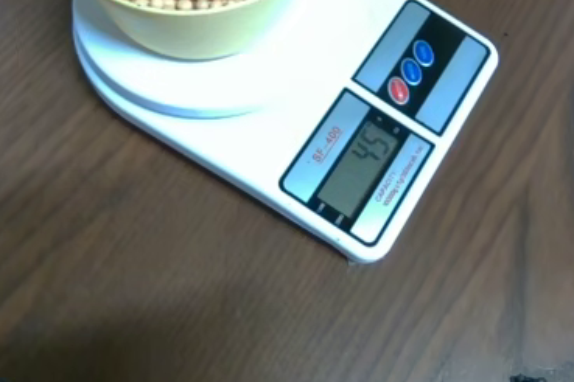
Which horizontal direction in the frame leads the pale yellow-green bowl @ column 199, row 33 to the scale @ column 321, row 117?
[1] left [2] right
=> 2
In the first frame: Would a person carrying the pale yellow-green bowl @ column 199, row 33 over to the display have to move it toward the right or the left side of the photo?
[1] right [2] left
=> 1
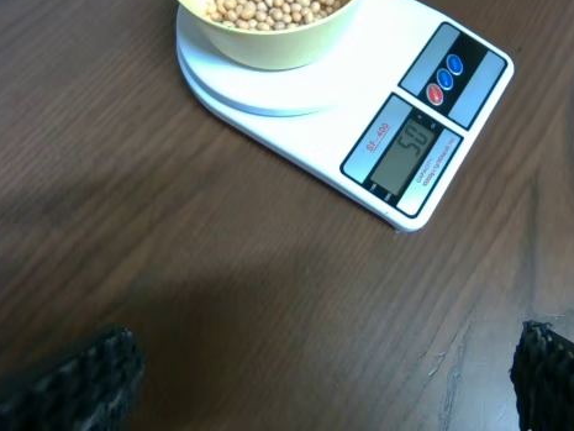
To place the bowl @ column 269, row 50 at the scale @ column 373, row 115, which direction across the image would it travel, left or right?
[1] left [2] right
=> 2
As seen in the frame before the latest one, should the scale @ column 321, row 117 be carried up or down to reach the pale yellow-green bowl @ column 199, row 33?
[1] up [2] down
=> 1
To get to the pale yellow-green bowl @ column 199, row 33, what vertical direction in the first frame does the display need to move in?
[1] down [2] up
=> 2
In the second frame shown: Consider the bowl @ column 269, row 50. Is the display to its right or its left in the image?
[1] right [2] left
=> 1
